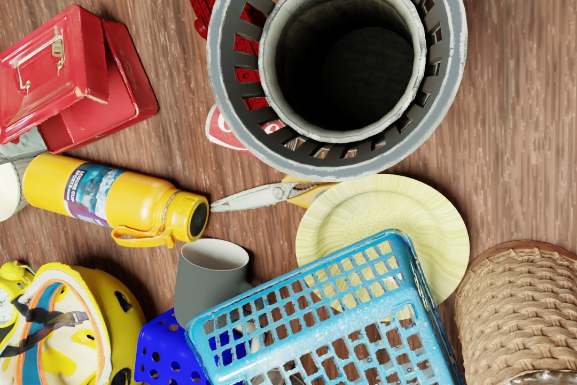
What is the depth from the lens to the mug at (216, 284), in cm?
60.7
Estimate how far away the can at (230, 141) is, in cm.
55.9
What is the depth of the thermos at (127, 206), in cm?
62.6
